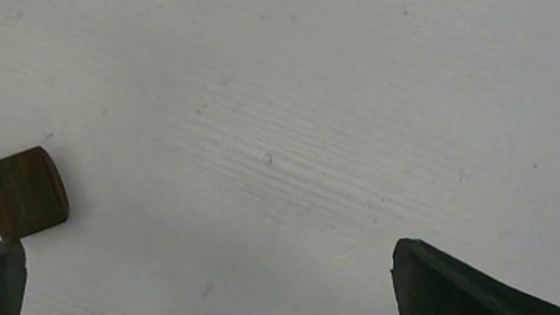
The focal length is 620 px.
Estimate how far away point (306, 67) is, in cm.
27.7
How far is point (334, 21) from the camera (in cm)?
27.7
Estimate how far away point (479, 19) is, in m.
0.276
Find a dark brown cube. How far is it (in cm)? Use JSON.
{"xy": [24, 187], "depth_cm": 26.2}
